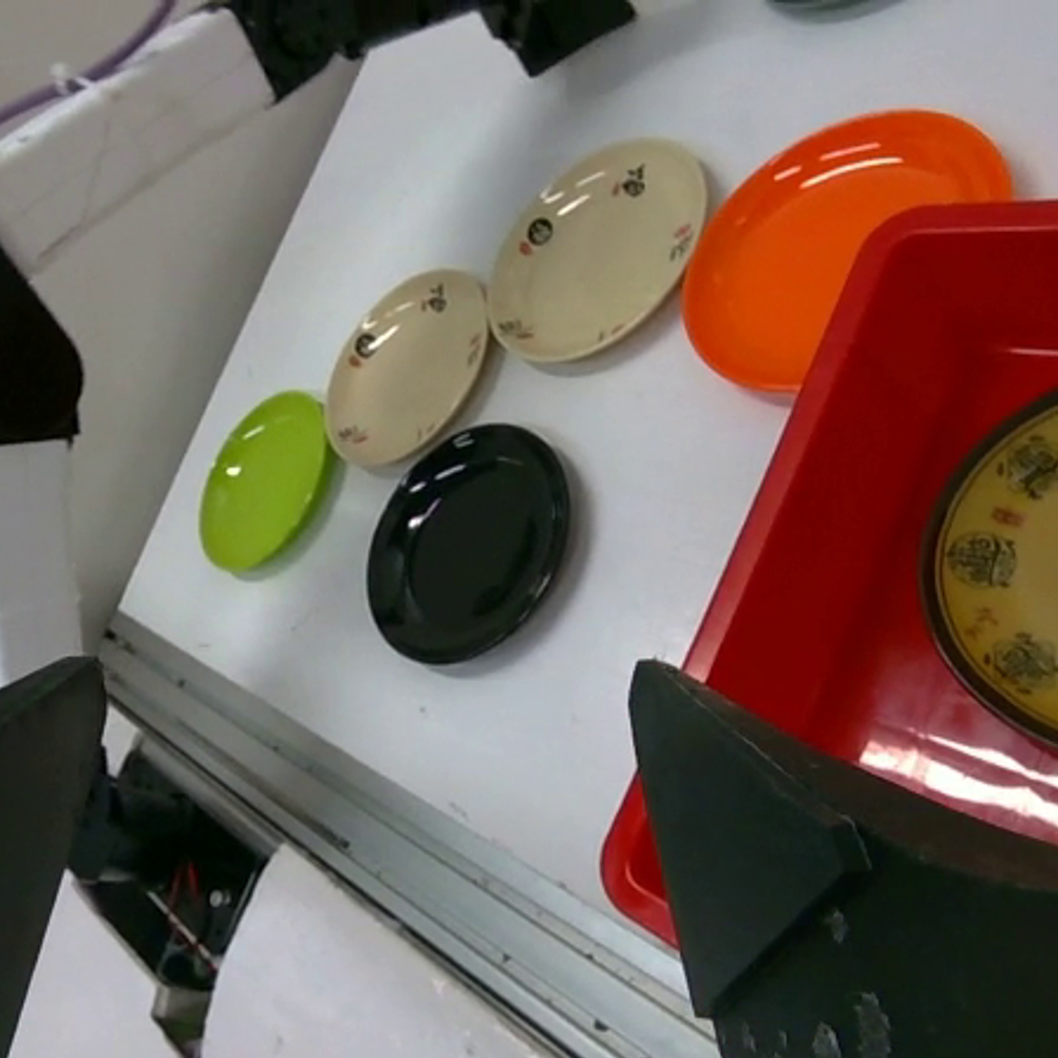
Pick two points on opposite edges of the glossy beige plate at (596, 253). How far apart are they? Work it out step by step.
True span ~ 15.2 cm
Opposite edges: (505, 344), (694, 156)
Apparent span = sqrt((694 - 505)**2 + (344 - 156)**2) = 267 px
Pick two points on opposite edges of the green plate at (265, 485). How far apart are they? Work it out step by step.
True span ~ 15.0 cm
Opposite edges: (224, 568), (310, 395)
Apparent span = sqrt((310 - 224)**2 + (568 - 395)**2) = 193 px
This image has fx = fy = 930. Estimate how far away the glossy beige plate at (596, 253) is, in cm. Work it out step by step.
Distance from the camera = focal length * true span / apparent span = 930 * 15.2 / 267 = 52.9 cm
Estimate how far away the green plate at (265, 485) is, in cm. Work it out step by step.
Distance from the camera = focal length * true span / apparent span = 930 * 15.0 / 193 = 72.3 cm
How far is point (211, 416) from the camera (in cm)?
84.3
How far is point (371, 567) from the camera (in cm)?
58.7
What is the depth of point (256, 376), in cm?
81.0
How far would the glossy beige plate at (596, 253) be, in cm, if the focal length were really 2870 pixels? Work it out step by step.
Distance from the camera = focal length * true span / apparent span = 2870 * 15.2 / 267 = 163.4 cm
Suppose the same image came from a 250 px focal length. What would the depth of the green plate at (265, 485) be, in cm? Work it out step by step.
Distance from the camera = focal length * true span / apparent span = 250 * 15.0 / 193 = 19.4 cm
